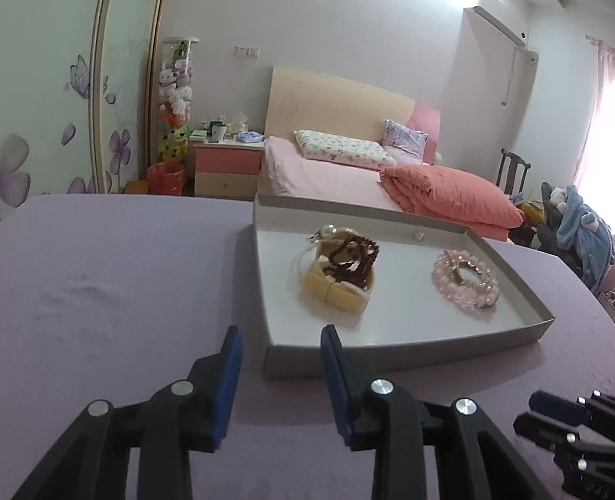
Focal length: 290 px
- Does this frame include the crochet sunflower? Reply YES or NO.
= NO
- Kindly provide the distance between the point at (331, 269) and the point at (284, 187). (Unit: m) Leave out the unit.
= 1.109
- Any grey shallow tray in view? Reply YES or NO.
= YES
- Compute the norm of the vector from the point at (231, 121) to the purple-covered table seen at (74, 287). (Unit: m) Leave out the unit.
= 2.065
